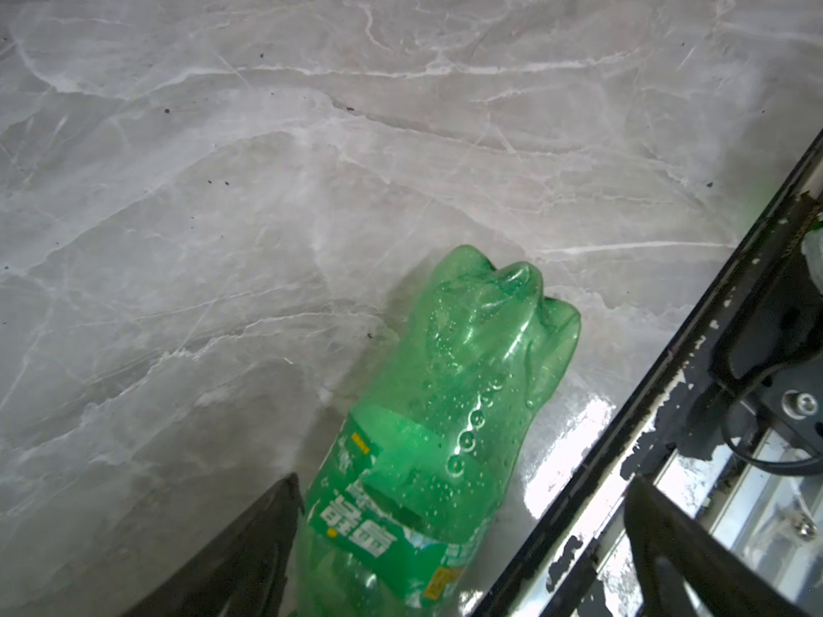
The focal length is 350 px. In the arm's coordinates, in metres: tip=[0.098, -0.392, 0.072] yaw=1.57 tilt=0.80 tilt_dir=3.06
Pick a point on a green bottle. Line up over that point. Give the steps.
Green bottle: at (409, 485)
Spot straight below the gripper: (458, 496)
Offset right in the picture ≈ -0.014 m
Offset up in the picture ≈ 0.003 m
Picture right, in the arm's axes = (cos(yaw), sin(yaw)) = (cos(1.57), sin(1.57)) = (0.001, 1.000)
Picture up, in the arm's axes = (-sin(yaw), cos(yaw)) = (-1.000, 0.001)
Move = offset right * picture right + offset up * picture up = -0.014 * (0.001, 1.000) + 0.003 * (-1.000, 0.001) = (-0.003, -0.014) m
Goal = tip + move = (0.098, -0.392) + (-0.003, -0.014) = (0.095, -0.406) m
Length of the move = sqrt((-0.003)^2 + (-0.014)^2) = 0.014 m
Lined up before moving (within 0.02 m)? 0.014 < 0.02, so yes
